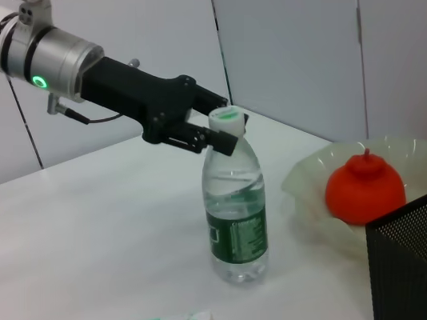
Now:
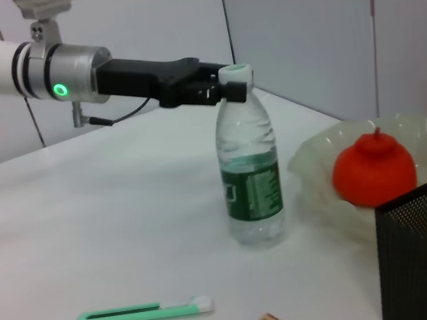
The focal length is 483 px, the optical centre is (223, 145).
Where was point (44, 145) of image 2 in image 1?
[42, 167]
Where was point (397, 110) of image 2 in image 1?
[385, 131]
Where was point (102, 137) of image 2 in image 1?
[100, 159]
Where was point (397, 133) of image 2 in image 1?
[386, 153]
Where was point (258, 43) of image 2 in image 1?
[251, 67]
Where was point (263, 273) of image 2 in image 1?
[260, 289]
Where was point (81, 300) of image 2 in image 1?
[84, 318]
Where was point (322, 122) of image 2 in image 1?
[313, 143]
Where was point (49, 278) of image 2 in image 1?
[51, 296]
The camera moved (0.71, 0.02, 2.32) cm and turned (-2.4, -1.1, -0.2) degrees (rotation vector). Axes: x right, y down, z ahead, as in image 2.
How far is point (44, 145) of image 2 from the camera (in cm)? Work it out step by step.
Same point in image 1: (42, 167)
Lens distortion: small
Corrected for the turn = (42, 167) rotated by (2.4, 1.1, 0.2) degrees = (53, 146)
Parallax in x = 53 - 44 = 9 px, too small to triangulate
Depth by eye ≈ 89.0 cm
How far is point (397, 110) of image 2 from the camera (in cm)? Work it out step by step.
Same point in image 1: (385, 131)
Lens distortion: small
Corrected for the turn = (385, 131) rotated by (2.4, 1.1, 0.2) degrees = (396, 111)
Parallax in x = 396 - 397 = -1 px, too small to triangulate
Depth by eye ≈ 63.4 cm
